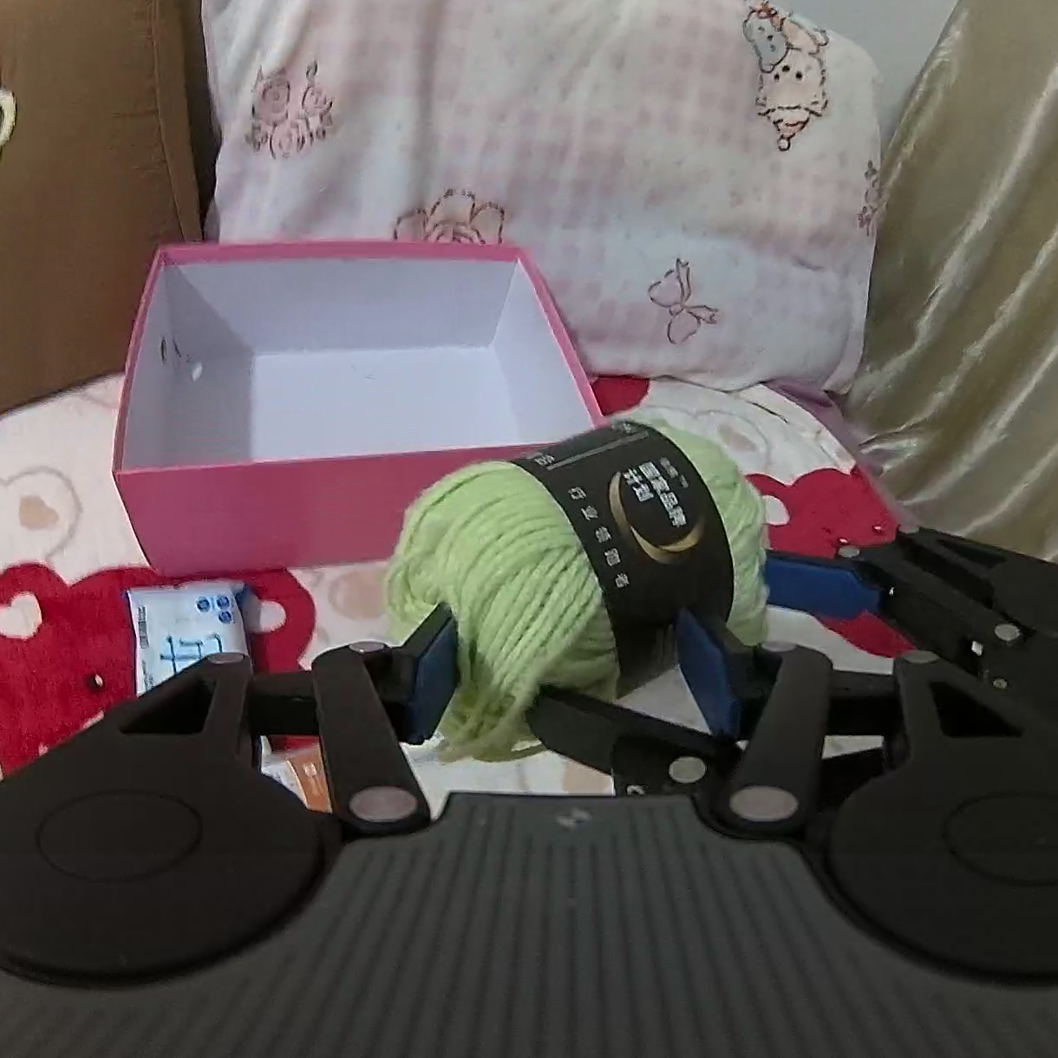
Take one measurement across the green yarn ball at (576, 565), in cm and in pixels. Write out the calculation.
Physical size ~ 5.9 cm
Edges: (532, 455), (622, 681)
Size in pixels = sqrt((622 - 532)**2 + (681 - 455)**2) = 243 px
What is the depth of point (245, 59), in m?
0.37
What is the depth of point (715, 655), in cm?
11.5
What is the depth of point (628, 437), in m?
0.17
